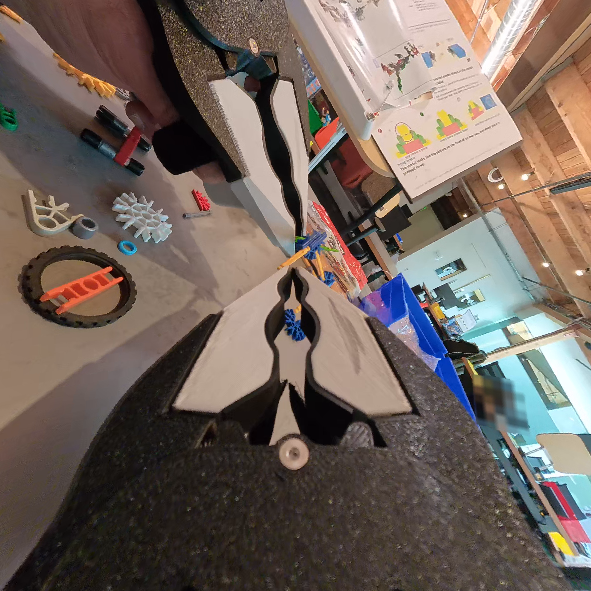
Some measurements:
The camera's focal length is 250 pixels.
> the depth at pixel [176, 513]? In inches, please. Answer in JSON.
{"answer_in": 1.7}
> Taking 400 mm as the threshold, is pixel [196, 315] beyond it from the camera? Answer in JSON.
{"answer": false}
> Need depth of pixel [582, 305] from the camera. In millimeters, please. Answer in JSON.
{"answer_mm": 4955}
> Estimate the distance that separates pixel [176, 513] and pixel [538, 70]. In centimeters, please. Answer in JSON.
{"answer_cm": 463.3}
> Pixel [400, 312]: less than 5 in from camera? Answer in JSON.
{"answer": false}
